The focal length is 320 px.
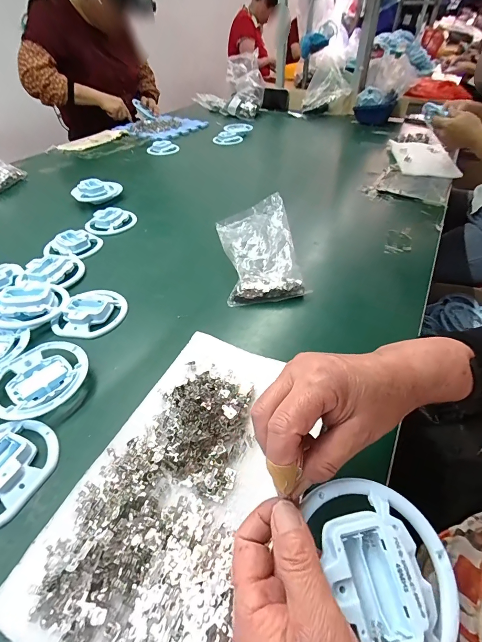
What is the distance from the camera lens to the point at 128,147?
3.740 ft

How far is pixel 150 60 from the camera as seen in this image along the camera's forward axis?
1.533 m

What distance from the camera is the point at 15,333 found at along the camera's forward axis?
42.8cm

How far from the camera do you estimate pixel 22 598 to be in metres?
0.232

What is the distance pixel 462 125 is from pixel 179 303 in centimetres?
79.1

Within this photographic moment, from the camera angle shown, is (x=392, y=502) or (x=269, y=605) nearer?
(x=269, y=605)

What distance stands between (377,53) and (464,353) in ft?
6.549

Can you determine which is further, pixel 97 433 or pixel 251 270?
pixel 251 270

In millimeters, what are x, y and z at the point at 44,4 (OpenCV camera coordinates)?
(-721, -1163, 1161)

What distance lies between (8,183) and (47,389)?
79.9cm

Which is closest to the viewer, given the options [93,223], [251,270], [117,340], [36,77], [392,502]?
[392,502]

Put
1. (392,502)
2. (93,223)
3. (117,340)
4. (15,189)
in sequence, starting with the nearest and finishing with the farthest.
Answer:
(392,502)
(117,340)
(93,223)
(15,189)

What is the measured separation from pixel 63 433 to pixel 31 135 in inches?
73.40

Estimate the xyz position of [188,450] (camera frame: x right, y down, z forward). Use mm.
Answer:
(-49, 121, 295)

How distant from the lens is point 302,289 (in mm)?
493

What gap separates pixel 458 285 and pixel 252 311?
742mm

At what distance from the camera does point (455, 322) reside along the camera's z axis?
2.667 ft

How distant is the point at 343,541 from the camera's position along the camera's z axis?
7.41 inches

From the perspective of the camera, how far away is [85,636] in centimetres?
21.3

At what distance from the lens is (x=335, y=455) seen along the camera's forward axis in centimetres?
20.3

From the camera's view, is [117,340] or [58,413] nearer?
[58,413]

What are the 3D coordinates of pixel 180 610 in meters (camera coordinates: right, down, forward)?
(-0.042, 0.201, 0.219)
